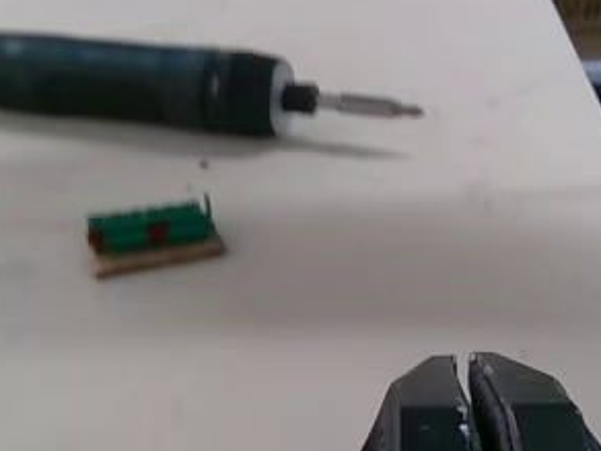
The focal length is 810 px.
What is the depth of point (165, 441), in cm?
24.8
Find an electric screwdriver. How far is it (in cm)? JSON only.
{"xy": [231, 91], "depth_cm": 36.1}
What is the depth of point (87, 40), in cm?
37.8
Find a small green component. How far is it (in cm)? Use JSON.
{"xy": [163, 225], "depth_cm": 31.0}
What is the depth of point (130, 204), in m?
0.341
